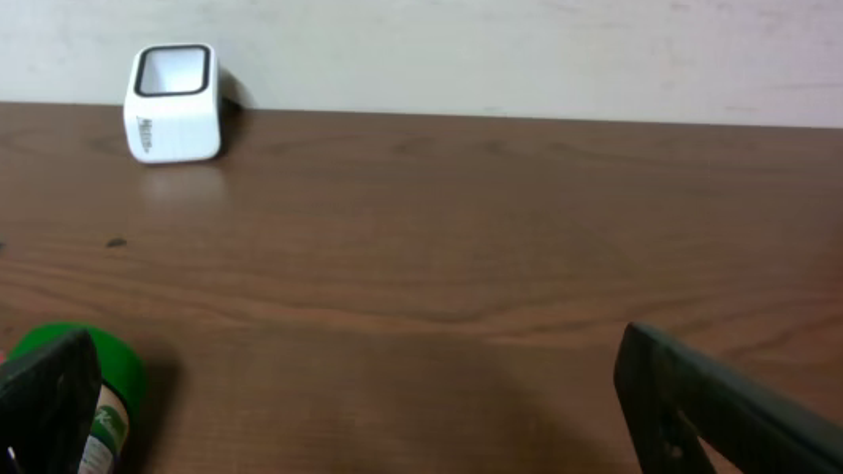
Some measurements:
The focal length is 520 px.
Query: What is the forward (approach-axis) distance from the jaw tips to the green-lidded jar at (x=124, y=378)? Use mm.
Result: 106 millimeters
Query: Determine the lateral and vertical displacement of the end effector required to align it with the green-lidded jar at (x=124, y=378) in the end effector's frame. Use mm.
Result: left by 105 millimeters; down by 108 millimeters
